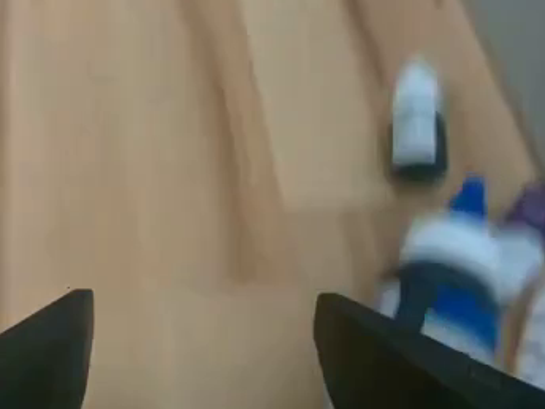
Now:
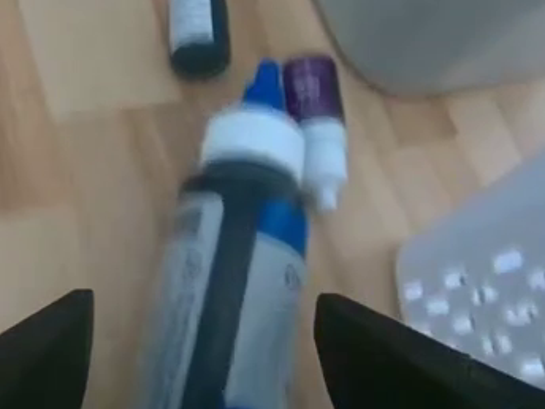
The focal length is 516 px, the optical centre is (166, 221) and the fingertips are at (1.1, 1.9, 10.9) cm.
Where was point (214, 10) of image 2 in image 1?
[437, 134]
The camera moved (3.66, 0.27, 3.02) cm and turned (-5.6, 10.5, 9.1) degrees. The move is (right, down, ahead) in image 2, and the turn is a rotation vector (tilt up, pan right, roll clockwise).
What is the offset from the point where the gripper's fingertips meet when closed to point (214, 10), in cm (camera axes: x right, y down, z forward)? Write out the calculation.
In image 1: (437, 134)
Lens distortion: small
Without the rotation = (437, 134) rotated by (5.6, -10.5, -9.1) degrees = (311, 57)
Shift in x = 311 - 214 = 97 px
Pixels from centre = 311 - 166 = 145 px
Depth = (focal length · move right - pixels from centre · move ahead) / shift = (516 · 3.66 - 145 · 3.02) / 97 = (1888.56 - 437.9) / 97 = 1450.66 / 97 = 15.0 cm
Right of the camera = (x - centre x) · depth / focal length = (214 - 166) · 15.0 / 516 = 1.4 cm
Down from the camera = (y - centre y) · depth / focal length = (10 - 221) · 15.0 / 516 = -6.1 cm
Offset = (right, down, depth) - fingertips = (1.4, -6.1, 15.0) - (1.1, 1.9, 10.9) = (0.3, -8.0, 4.1) cm
Between the fingers? no
